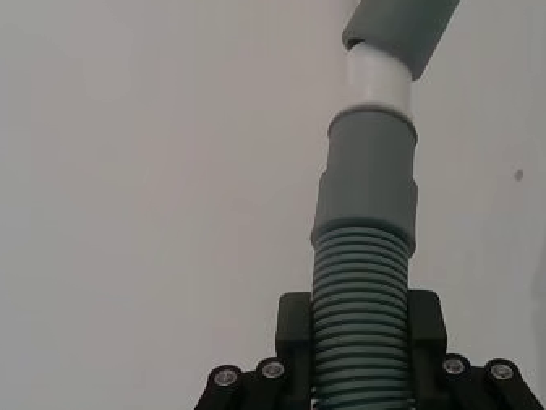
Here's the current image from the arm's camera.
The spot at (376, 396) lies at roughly 14.1 centimetres from the camera.
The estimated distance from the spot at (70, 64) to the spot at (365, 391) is 43.8 centimetres.
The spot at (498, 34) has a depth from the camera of 31.6 centimetres.
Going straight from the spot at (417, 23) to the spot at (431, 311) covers 8.0 centimetres.
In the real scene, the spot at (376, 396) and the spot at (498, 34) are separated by 23.5 centimetres, point to point.
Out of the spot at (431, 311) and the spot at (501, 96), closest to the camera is the spot at (431, 311).
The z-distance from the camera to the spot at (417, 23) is 17.6 centimetres.
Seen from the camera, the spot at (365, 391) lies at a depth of 14.2 centimetres.
